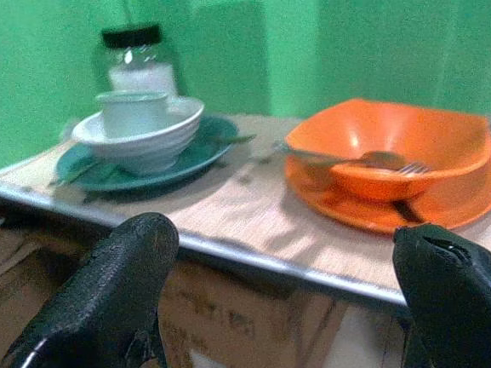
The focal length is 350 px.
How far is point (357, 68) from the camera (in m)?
0.495
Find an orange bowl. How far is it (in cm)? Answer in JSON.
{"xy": [377, 128], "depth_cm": 41.4}
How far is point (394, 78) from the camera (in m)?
0.479
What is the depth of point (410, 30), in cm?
44.4
